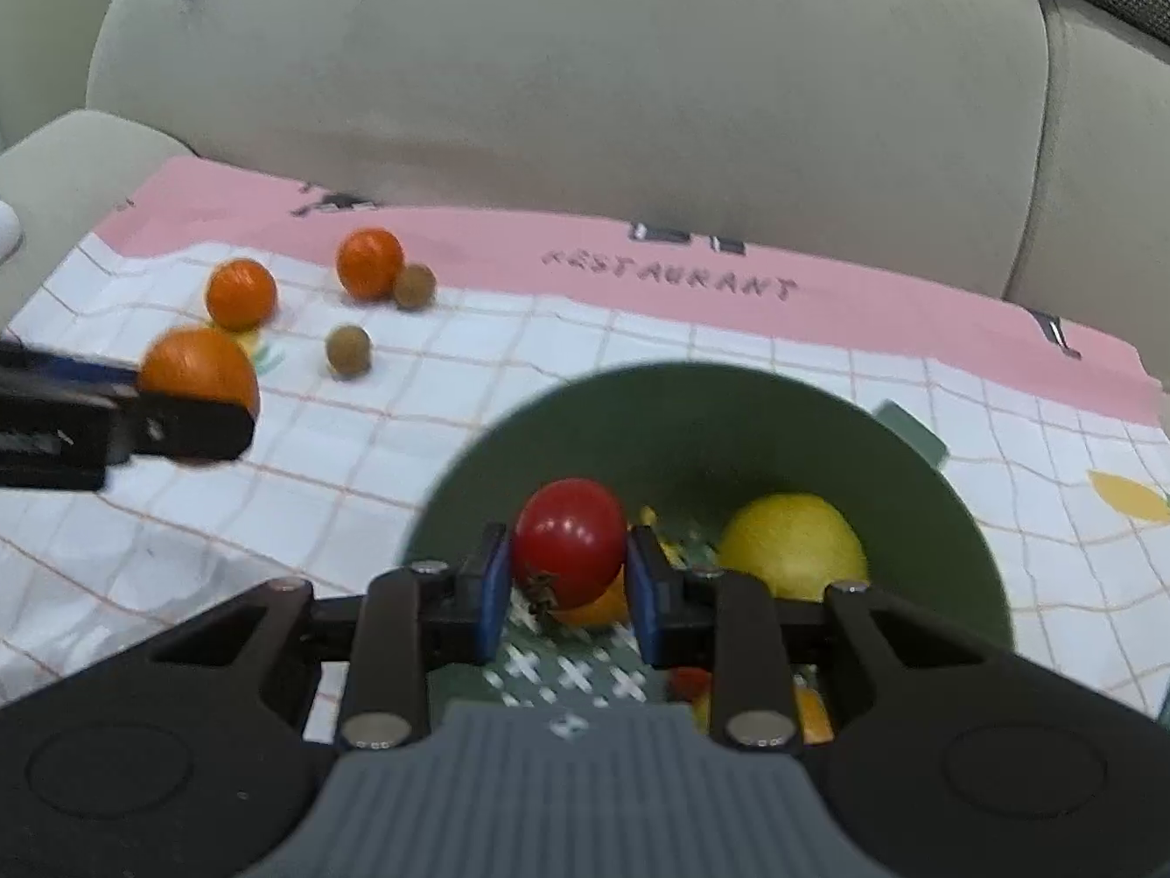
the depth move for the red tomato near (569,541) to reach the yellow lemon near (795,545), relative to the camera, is farther
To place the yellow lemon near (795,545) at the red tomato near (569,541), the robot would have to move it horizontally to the left in the image.
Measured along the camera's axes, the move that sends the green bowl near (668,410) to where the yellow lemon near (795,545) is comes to 4.0 centimeters to the right, 4.5 centimeters down and 3.7 centimeters back.
